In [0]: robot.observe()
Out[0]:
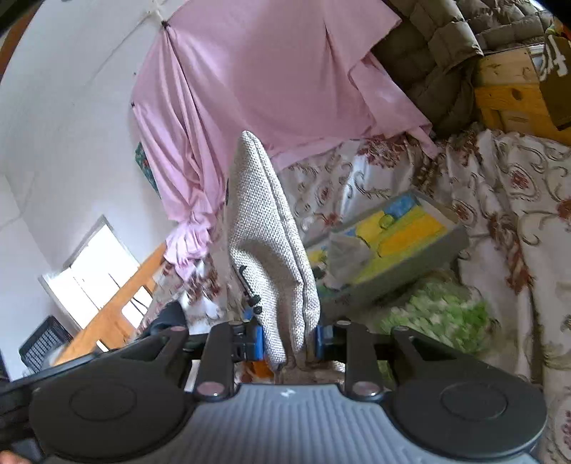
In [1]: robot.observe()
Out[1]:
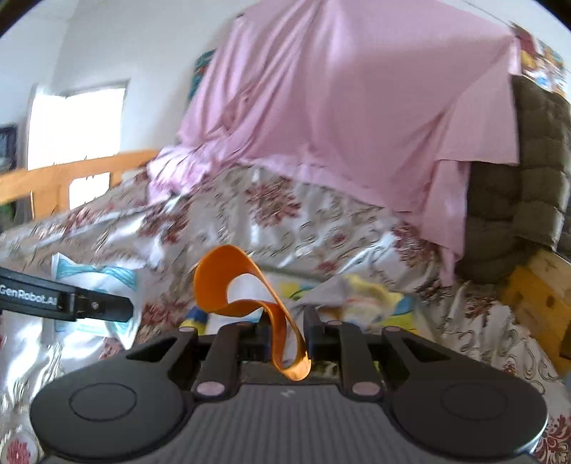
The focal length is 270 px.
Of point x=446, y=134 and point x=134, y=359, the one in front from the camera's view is point x=134, y=359.
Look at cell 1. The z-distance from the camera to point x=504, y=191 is 52.4 centimetres.
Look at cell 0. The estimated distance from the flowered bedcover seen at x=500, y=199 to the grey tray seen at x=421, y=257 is 19.0 centimetres.
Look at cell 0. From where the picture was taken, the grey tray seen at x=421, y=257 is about 30.1 centimetres away.
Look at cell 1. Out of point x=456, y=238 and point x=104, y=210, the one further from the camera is point x=456, y=238.
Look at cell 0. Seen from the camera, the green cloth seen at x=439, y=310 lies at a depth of 25.7 centimetres.
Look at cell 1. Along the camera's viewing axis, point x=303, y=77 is 87.3 centimetres out.
